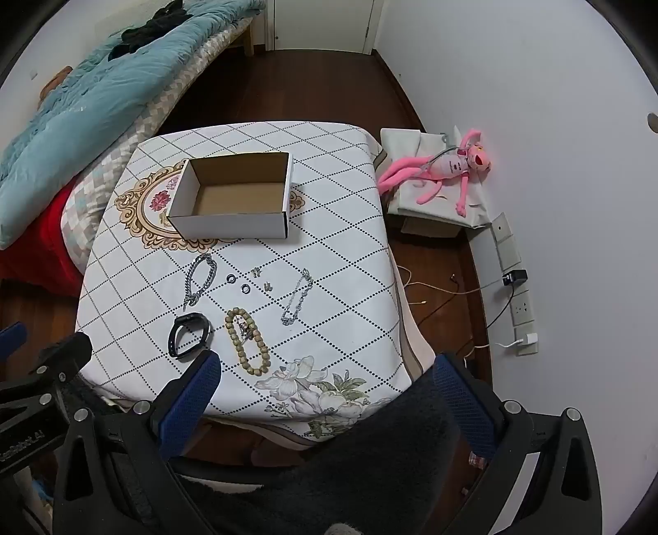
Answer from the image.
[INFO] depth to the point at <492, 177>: 67 cm
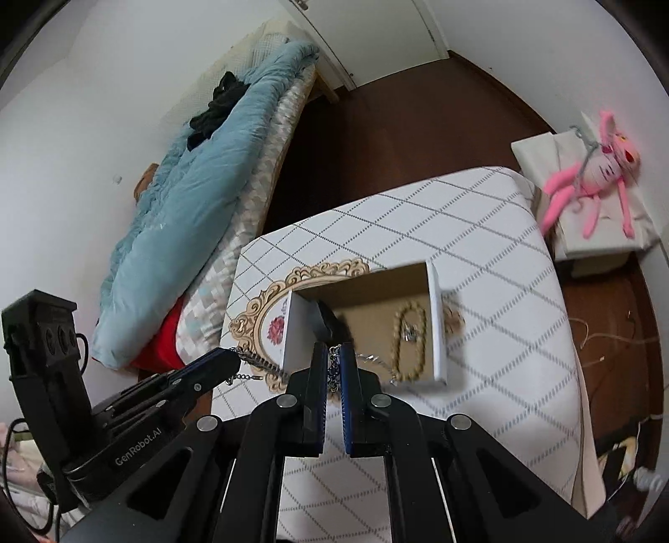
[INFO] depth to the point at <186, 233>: 53 cm
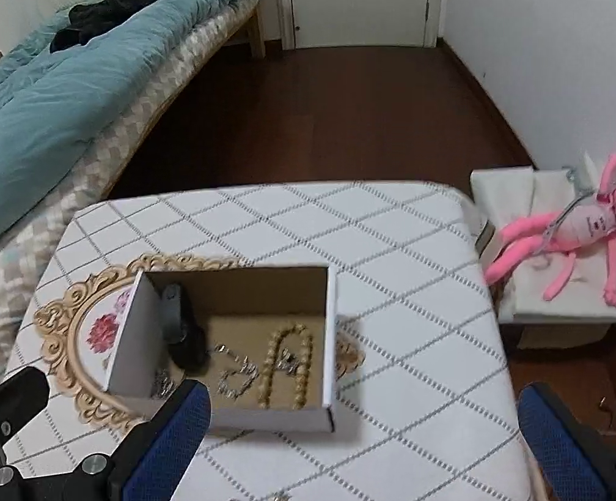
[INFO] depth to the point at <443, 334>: 33 cm
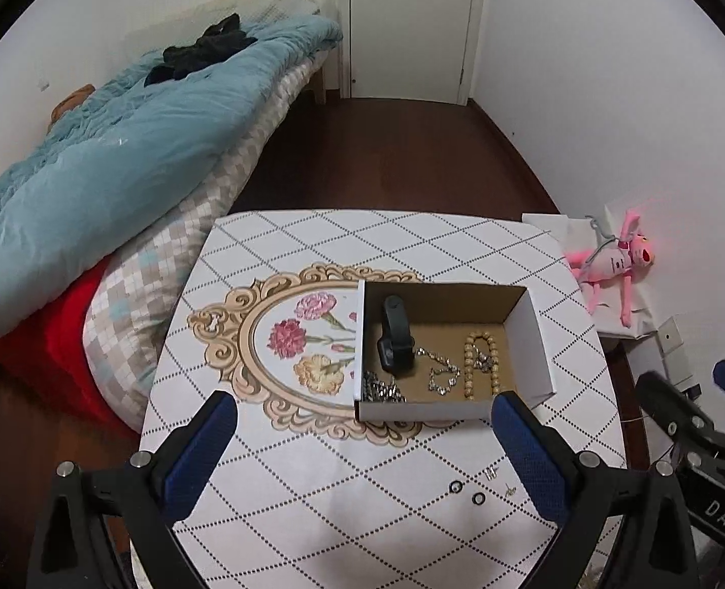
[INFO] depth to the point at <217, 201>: 51 cm
